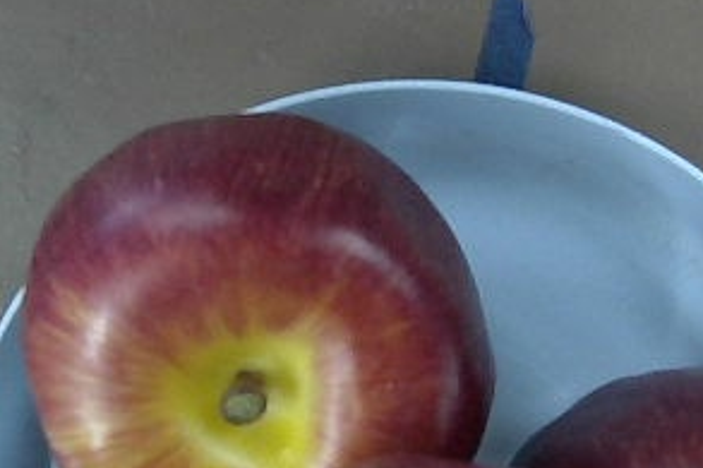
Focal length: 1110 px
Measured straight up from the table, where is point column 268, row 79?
0.0 cm.

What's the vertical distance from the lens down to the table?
22.4 cm.

